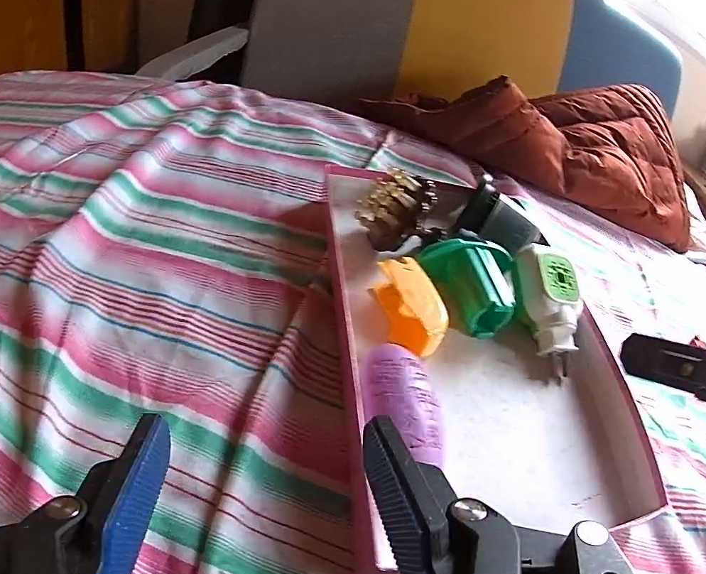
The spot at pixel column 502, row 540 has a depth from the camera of 2.6 inches.
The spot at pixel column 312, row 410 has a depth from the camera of 8.6 inches.
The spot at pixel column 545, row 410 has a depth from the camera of 10.0 inches.
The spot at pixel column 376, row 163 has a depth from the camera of 16.9 inches.
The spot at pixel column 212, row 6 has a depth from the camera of 37.5 inches.
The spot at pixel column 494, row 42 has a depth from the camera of 34.6 inches.
